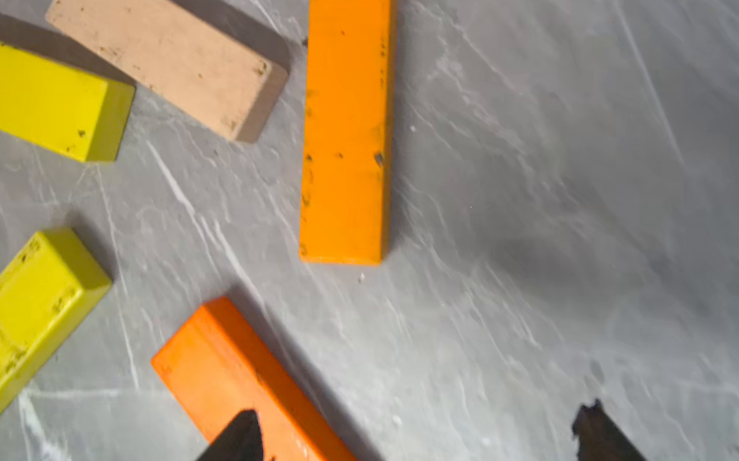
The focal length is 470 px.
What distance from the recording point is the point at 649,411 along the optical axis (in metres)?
0.153

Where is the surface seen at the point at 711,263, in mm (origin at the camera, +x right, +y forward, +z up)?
(111, 145, -10)

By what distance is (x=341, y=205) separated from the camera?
16.2 cm

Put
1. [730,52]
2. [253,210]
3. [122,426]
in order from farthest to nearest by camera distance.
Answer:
1. [122,426]
2. [253,210]
3. [730,52]

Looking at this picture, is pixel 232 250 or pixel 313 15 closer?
pixel 313 15

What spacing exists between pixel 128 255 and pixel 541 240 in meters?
0.158

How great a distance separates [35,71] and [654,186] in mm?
228

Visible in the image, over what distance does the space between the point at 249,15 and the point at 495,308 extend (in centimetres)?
13.7

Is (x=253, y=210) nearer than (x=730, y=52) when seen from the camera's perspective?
No

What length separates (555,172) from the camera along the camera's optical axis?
15.5 centimetres

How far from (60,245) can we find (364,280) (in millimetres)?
117

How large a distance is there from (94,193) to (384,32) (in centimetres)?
13.4

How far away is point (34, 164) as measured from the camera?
0.692ft

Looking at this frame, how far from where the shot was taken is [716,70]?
14.0 cm

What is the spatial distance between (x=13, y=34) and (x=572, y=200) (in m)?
0.235

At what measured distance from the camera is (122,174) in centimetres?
20.0

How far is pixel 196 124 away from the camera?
19.0 cm

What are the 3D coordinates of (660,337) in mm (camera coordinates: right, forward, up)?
(96, 151, -32)

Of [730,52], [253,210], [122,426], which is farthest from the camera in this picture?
[122,426]

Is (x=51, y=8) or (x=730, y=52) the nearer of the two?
(x=730, y=52)

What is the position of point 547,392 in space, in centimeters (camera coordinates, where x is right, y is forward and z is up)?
(6.1, 16.1, -5.0)

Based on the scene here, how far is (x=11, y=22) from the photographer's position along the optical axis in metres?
0.210

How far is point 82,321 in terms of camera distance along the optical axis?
0.209m
